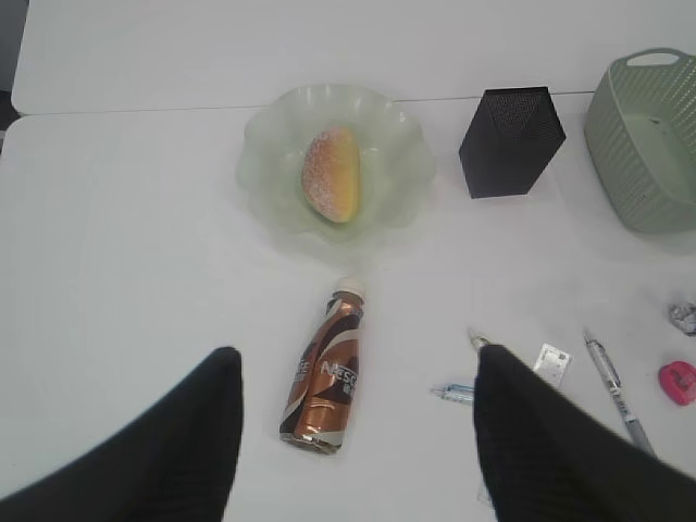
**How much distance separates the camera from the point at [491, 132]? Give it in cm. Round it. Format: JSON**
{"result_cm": 57}

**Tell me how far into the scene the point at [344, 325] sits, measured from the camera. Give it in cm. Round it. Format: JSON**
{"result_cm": 51}

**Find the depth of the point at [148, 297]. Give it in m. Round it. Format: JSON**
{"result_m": 0.56}

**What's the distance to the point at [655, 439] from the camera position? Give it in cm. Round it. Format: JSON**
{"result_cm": 53}

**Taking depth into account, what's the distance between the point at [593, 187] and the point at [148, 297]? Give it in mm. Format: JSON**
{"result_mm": 535}

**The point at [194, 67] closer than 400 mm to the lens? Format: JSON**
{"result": false}

